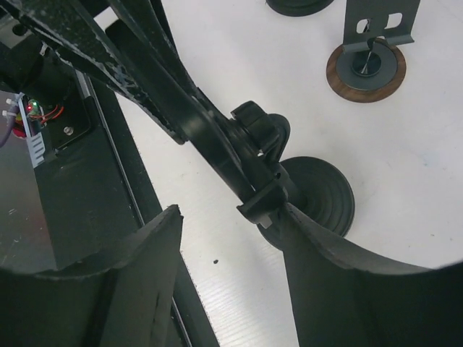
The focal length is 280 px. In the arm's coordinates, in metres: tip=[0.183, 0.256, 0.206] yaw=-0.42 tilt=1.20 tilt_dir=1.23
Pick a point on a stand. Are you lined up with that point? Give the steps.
Stand: pixel (367, 66)
Spot straight below the gripper: (267, 240)
Error right in the picture ≈ 0.134 m
Error up in the picture ≈ 0.203 m
Picture right, in the arm's axes = (cos(yaw), sin(yaw)) = (cos(-0.42), sin(-0.42)) = (0.913, -0.408)
Picture up, in the arm's axes = (-sin(yaw), cos(yaw)) = (0.408, 0.913)
Move = error right * picture right + error up * picture up = 0.134 * (0.913, -0.408) + 0.203 * (0.408, 0.913) = (0.205, 0.131) m
Goal = tip + move = (0.183, 0.256) + (0.205, 0.131) = (0.388, 0.387) m
Distance to move = sqrt(0.205^2 + 0.131^2) = 0.243 m
Lined up (within 0.02 m)? 0.243 >= 0.02, so no
